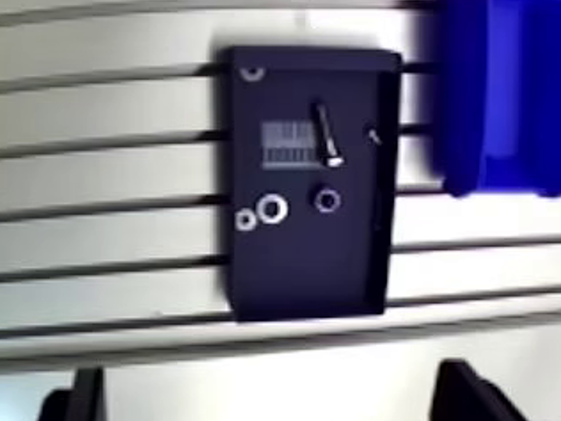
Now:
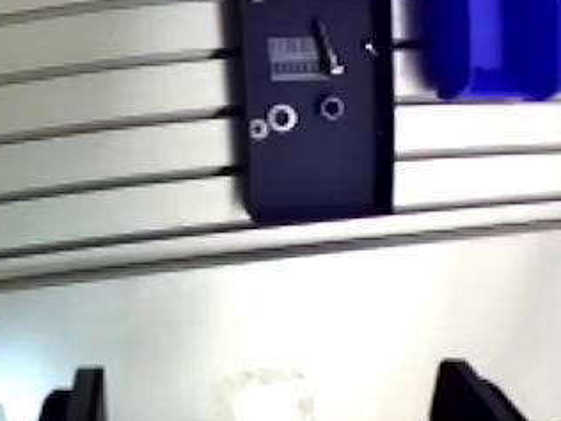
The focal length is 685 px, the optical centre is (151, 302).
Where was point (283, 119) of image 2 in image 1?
[273, 211]
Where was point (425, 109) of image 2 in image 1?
[428, 198]
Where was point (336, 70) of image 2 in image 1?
[334, 160]
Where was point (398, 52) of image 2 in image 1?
[404, 138]
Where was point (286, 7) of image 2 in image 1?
[284, 88]
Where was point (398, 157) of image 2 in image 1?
[395, 249]
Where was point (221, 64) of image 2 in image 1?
[209, 148]
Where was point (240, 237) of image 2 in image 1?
[221, 328]
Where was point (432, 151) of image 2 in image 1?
[431, 243]
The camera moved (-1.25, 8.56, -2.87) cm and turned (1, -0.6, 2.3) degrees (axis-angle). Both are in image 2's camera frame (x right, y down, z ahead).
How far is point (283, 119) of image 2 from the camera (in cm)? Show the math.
Match in image 1: (273, 211)
Lens distortion: too large to triangulate
Estimated depth ≈ 54.3 cm
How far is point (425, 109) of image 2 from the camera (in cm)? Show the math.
Match in image 1: (428, 198)
Lens distortion: too large to triangulate
Estimated depth ≈ 55.1 cm
